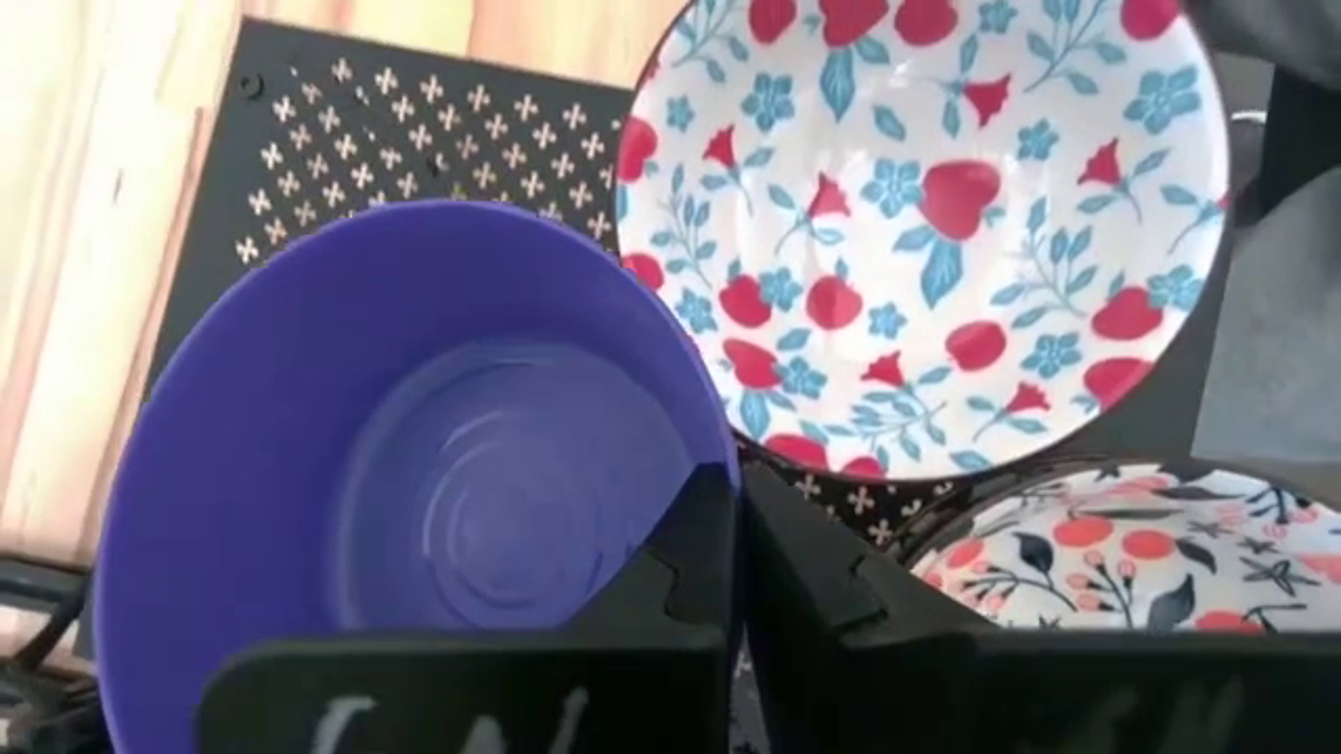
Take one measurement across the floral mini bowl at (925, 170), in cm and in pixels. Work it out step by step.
Actual span: about 11.5 cm
Edge pixels: (621, 239), (1218, 239)
Apparent span = 1218 - 621 = 597 px
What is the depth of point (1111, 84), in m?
0.137
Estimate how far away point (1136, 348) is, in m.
0.130
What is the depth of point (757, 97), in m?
0.162
